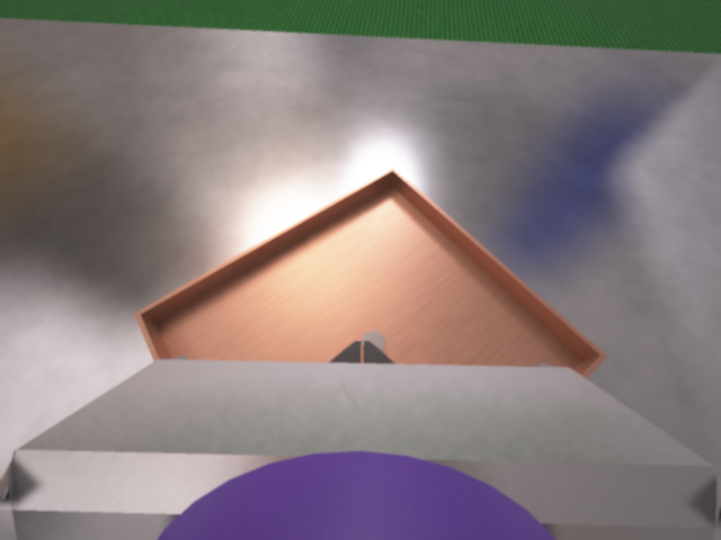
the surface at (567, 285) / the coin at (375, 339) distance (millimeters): 198
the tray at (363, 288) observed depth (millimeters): 294
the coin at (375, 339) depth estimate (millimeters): 268
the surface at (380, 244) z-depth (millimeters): 318
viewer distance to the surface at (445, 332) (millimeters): 273
